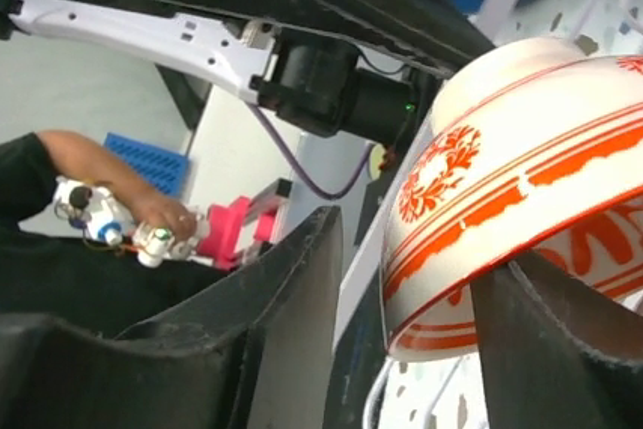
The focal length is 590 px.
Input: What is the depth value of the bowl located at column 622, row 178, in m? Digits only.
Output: 0.099
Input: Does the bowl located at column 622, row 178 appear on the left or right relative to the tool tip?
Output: right
